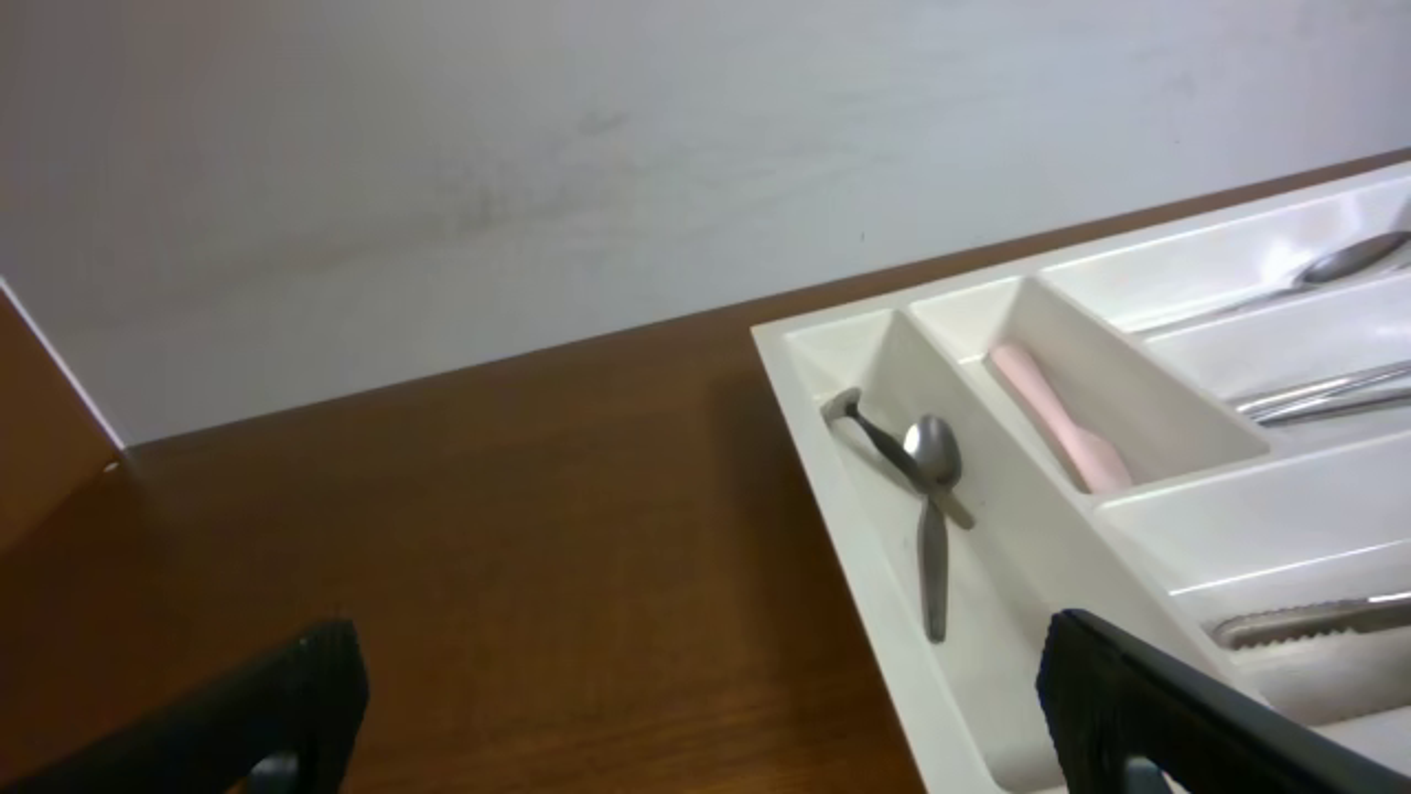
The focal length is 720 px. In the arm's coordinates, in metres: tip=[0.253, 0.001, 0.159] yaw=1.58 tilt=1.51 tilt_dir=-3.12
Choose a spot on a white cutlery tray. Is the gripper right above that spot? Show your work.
White cutlery tray: pixel (1257, 526)
Where the gripper would land: below the picture
Gap right in the picture ≈ 0.184 m
Gap up in the picture ≈ 0.145 m
Picture right, in the arm's axes = (cos(yaw), sin(yaw)) = (cos(1.58), sin(1.58)) = (-0.009, 1.000)
Picture up, in the arm's axes = (-sin(yaw), cos(yaw)) = (-1.000, -0.009)
Move = gap right · picture right + gap up · picture up = 0.184 · (-0.009, 1.000) + 0.145 · (-1.000, -0.009) = (-0.147, 0.183) m
Goal = tip + move = (0.253, 0.001) + (-0.147, 0.183) = (0.106, 0.184) m
Length of the move = √((-0.147)² + 0.183²) = 0.235 m
Lined up (within 0.02 m)? 0.235 ≥ 0.02, so no
